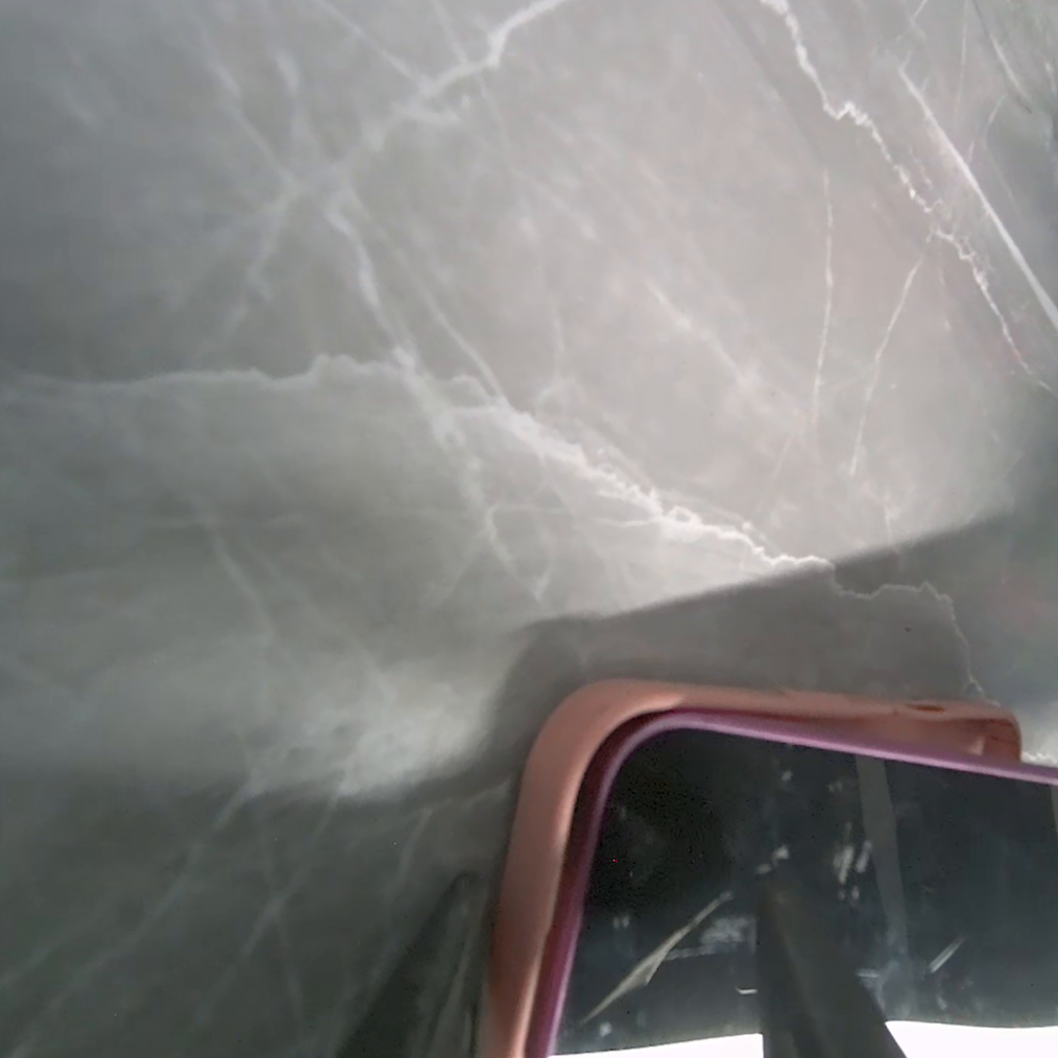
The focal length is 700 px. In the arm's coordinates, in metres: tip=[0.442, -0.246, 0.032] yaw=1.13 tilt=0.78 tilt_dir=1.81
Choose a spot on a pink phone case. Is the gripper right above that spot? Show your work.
Pink phone case: pixel (555, 776)
Going straight down, the gripper lands at: (625, 917)
Gap right in the image ≈ -0.008 m
Gap up in the image ≈ 0.019 m
Image right, in the arm's axes = (cos(yaw), sin(yaw)) = (cos(1.13), sin(1.13)) = (0.427, 0.904)
Image up, in the arm's axes = (-sin(yaw), cos(yaw)) = (-0.904, 0.427)
Move = gap right · image right + gap up · image up = -0.008 · (0.427, 0.904) + 0.019 · (-0.904, 0.427) = (-0.021, 0.001) m
Target = tip + move = (0.442, -0.246) + (-0.021, 0.001) = (0.421, -0.245) m
Length of the move = √((-0.021)² + 0.001²) = 0.021 m
Lined up (within 0.02 m)? 0.021 ≥ 0.02, so no
